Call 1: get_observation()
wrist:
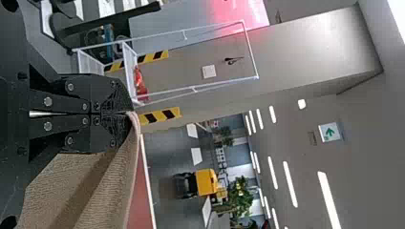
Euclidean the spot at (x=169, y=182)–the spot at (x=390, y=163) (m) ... 3.2
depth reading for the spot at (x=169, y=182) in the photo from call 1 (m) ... 3.8
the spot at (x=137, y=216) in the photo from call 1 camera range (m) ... 2.4
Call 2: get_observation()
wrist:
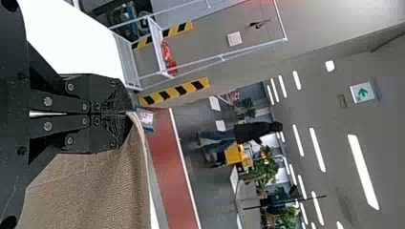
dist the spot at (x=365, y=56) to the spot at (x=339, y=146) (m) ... 2.3
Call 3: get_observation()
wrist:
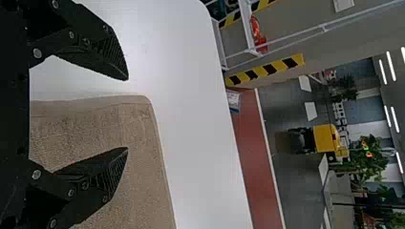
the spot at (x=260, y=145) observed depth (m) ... 2.7
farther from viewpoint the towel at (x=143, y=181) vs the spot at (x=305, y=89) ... spot at (x=305, y=89)
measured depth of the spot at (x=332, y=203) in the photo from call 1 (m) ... 3.4
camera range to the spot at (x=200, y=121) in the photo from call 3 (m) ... 0.4
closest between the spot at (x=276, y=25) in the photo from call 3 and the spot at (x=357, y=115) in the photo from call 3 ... spot at (x=276, y=25) in the photo from call 3
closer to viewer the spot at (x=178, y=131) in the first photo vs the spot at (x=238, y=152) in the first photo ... spot at (x=178, y=131) in the first photo
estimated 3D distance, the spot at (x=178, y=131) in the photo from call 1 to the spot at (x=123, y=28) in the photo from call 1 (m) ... 3.3
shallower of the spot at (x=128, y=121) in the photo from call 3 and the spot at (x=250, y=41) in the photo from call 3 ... spot at (x=128, y=121) in the photo from call 3
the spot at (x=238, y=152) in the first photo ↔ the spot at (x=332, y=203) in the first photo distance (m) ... 9.8
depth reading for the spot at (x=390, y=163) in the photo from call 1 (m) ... 2.0
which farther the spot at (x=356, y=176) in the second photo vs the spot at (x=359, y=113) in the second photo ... spot at (x=356, y=176) in the second photo
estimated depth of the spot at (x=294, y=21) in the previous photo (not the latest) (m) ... 1.9
